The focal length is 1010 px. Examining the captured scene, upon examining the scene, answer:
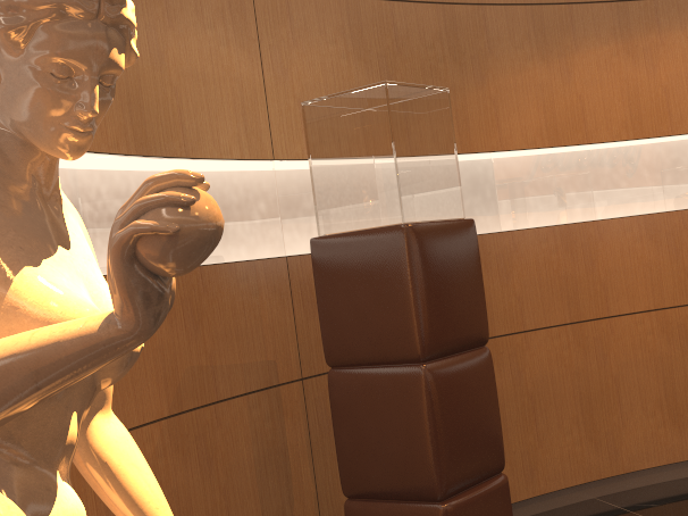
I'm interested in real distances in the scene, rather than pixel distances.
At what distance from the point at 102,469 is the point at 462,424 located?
223 centimetres

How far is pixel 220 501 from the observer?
12.4ft

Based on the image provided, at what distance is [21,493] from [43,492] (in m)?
0.04

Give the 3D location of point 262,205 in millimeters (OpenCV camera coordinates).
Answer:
(-328, -215, 4158)

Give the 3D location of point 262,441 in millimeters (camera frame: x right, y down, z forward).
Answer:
(-317, 722, 4005)

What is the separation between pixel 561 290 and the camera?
5.13 m

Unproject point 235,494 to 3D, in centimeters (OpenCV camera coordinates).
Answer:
(-41, 89, 385)

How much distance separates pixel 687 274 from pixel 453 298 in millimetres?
2239

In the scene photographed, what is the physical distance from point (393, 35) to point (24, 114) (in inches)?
142

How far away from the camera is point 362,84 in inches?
182

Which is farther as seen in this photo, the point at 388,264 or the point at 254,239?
the point at 254,239

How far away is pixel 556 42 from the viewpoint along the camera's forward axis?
5.19 m

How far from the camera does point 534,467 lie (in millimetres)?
5008

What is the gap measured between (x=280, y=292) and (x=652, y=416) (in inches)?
90.1

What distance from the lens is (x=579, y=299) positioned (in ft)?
16.9

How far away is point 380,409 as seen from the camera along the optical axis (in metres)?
3.57

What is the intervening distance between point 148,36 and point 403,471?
71.2 inches

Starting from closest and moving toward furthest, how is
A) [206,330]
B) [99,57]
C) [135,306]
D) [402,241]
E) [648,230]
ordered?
[135,306], [99,57], [402,241], [206,330], [648,230]

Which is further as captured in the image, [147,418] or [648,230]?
[648,230]

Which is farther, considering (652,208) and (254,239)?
(652,208)

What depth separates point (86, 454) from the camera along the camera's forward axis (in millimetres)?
1492

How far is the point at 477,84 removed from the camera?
4999mm

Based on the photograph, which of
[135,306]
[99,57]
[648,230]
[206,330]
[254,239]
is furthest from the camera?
[648,230]
